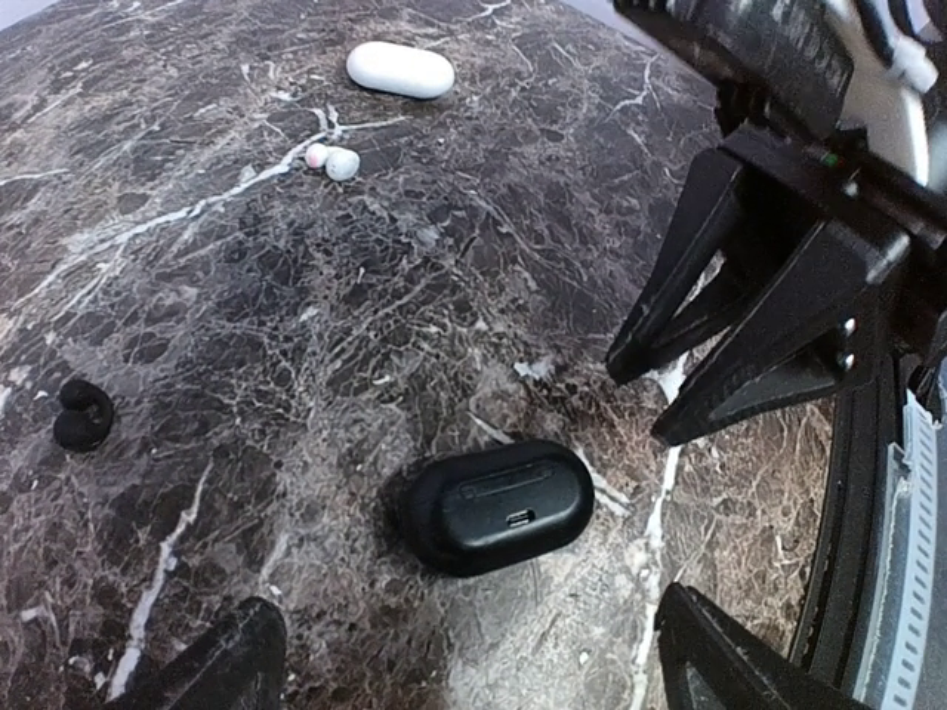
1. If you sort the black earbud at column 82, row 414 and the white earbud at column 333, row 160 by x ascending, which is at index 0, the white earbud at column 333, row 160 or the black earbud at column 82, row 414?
the black earbud
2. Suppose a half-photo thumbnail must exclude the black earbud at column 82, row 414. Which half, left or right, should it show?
right
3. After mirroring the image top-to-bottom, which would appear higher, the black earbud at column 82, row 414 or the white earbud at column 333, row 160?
the black earbud
